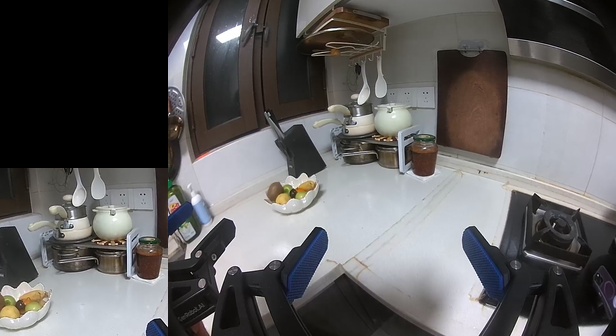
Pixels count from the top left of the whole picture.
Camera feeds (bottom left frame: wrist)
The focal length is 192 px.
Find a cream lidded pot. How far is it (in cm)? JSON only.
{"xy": [112, 222], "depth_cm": 68.2}
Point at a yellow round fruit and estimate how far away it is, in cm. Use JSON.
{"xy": [9, 311], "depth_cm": 45.6}
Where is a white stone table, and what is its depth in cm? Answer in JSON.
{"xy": [85, 319], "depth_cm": 49.6}
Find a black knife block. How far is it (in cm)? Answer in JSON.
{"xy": [14, 257], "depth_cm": 66.8}
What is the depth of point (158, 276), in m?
0.67
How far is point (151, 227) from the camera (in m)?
0.73
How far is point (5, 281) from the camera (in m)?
0.66
